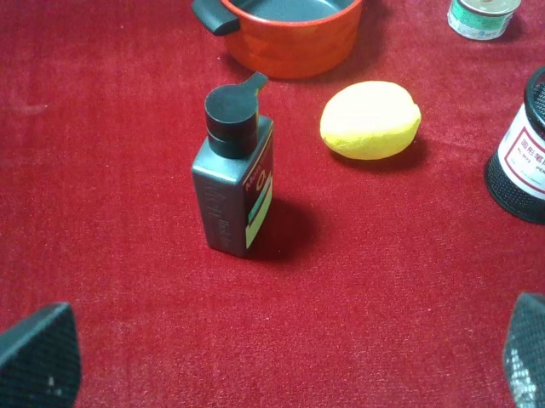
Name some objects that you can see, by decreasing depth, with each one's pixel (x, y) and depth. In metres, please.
1. green and white can: [476, 19], 0.521 m
2. orange pot: [286, 39], 0.453 m
3. yellow lemon: [375, 120], 0.408 m
4. black mesh pen holder: [514, 175], 0.395 m
5. dark gray pump bottle: [232, 171], 0.317 m

